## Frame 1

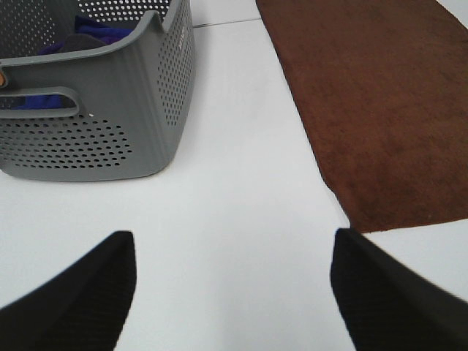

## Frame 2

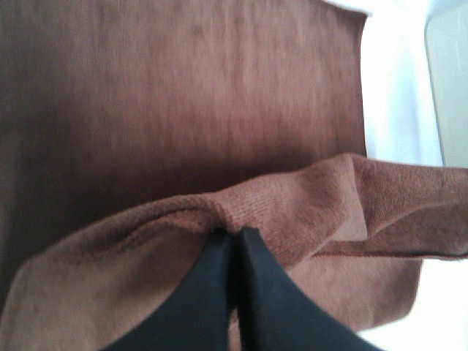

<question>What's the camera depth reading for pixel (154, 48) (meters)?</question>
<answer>0.23 m.</answer>
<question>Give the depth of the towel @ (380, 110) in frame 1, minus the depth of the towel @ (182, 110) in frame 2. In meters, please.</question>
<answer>0.27 m.</answer>
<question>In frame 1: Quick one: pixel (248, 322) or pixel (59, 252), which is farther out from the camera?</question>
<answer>Pixel (59, 252).</answer>
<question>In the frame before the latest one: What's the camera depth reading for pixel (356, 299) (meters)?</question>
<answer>0.10 m.</answer>
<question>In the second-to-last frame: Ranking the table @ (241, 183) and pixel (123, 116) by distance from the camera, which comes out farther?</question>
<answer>The table @ (241, 183).</answer>
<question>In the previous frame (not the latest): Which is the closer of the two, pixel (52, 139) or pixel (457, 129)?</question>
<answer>Pixel (52, 139).</answer>
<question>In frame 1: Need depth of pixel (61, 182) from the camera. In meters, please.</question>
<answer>0.46 m.</answer>
